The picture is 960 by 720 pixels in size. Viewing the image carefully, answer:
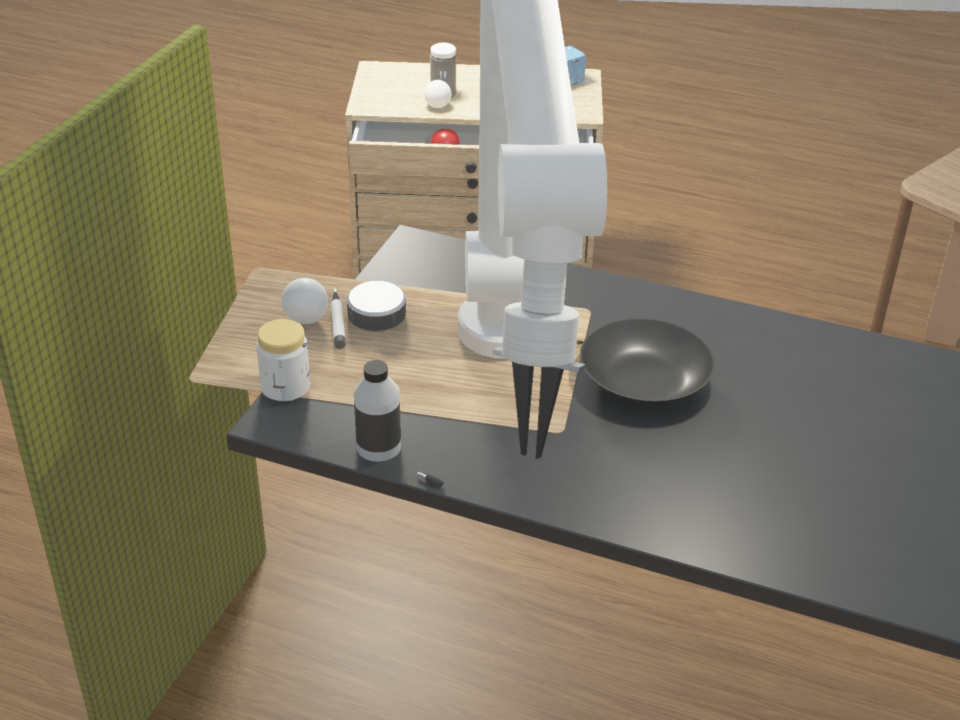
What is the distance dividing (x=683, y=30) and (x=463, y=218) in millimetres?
1861

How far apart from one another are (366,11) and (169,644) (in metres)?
3.06

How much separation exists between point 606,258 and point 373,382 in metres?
2.11

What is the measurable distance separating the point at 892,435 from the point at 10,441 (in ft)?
6.77

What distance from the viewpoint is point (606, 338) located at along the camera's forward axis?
75.02 inches

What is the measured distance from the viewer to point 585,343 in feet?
6.15

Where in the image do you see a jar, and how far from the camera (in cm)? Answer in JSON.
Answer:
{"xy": [283, 360], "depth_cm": 177.0}

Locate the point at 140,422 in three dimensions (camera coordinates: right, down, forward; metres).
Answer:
(-0.551, 0.102, 2.205)

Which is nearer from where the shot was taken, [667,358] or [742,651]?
[667,358]

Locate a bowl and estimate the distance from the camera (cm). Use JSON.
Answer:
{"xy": [647, 360], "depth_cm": 189.8}

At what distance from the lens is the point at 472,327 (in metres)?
1.90

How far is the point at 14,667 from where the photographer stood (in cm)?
257.2

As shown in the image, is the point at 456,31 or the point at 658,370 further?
the point at 456,31

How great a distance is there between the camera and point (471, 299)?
1860 mm

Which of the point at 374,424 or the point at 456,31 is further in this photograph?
the point at 456,31

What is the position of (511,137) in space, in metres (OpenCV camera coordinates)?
(0.034, -0.238, 1.455)

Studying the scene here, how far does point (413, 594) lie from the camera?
273.3 cm

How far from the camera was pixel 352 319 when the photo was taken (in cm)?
194.6

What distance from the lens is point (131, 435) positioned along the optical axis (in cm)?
218.8
